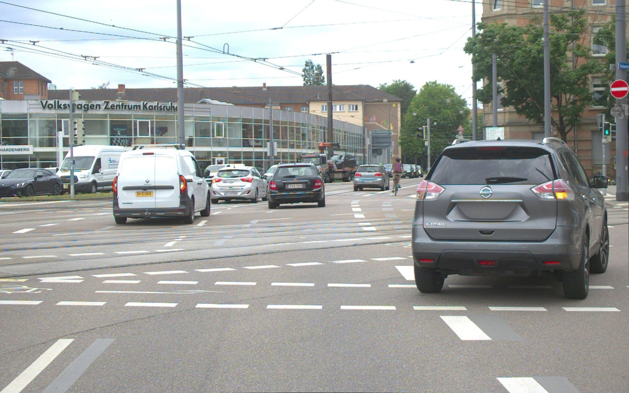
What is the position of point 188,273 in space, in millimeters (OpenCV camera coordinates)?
(-1556, 1009, 14140)

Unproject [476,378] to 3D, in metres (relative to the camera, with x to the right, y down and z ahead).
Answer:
(1.14, 1.28, 7.78)

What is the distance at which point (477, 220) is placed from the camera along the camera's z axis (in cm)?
1088

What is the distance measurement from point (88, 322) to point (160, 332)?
86 cm

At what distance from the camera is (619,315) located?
425 inches

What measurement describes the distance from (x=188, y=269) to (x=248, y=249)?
313 cm

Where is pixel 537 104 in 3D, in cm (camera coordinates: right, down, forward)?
(1433, -556, 7161)

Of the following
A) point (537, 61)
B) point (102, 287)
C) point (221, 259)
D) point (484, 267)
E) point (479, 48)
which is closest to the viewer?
point (484, 267)

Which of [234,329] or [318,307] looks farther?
[318,307]

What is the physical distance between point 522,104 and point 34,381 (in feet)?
218

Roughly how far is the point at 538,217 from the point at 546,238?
21 centimetres

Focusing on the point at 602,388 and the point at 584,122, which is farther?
the point at 584,122

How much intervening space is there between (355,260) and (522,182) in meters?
5.13

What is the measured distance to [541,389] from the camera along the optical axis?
292 inches

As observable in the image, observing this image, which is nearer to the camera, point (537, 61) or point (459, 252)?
point (459, 252)

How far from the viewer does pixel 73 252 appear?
55.8 feet

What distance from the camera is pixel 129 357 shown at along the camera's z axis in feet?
27.5

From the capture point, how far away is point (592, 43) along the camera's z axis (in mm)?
77379

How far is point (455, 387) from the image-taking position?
7.51 metres

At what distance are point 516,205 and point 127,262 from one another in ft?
20.6

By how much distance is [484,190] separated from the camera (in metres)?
11.0

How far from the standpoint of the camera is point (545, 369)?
8083 mm

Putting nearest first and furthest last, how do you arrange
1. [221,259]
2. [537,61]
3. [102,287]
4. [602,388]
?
[602,388] → [102,287] → [221,259] → [537,61]
